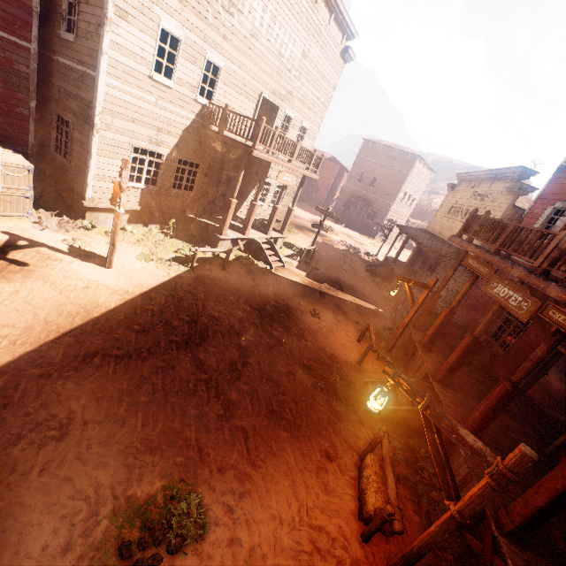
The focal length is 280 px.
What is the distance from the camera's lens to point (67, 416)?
4723 millimetres

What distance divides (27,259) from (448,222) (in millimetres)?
22896

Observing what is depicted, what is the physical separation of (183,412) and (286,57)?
16.2 m

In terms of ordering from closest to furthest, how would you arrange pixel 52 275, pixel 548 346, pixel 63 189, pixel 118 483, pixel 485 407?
pixel 118 483 < pixel 548 346 < pixel 485 407 < pixel 52 275 < pixel 63 189

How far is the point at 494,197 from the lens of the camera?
15578 mm

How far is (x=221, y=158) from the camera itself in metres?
14.0

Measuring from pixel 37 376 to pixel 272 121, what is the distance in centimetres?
1532

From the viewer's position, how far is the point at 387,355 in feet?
35.0

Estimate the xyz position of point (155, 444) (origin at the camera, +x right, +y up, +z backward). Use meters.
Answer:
(-2.19, -2.77, -4.85)

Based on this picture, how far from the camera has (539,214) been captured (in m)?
11.8

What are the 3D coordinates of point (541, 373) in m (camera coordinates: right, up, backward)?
(8.58, -3.01, -9.39)

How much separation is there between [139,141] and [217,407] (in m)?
9.92

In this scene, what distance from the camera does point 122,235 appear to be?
35.9 feet

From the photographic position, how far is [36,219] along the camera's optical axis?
30.4 ft

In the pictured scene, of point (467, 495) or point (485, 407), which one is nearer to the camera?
point (467, 495)

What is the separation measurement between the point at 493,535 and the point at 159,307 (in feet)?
28.6

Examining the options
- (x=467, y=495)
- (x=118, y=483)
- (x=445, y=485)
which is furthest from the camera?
(x=118, y=483)

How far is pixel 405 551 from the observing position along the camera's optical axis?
365 centimetres

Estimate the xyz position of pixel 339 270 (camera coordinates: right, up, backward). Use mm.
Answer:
(3730, 852, -18797)

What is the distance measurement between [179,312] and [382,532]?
6816 millimetres

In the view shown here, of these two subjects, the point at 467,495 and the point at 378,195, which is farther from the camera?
the point at 378,195

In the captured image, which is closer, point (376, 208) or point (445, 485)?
point (445, 485)

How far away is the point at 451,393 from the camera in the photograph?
8.13 metres
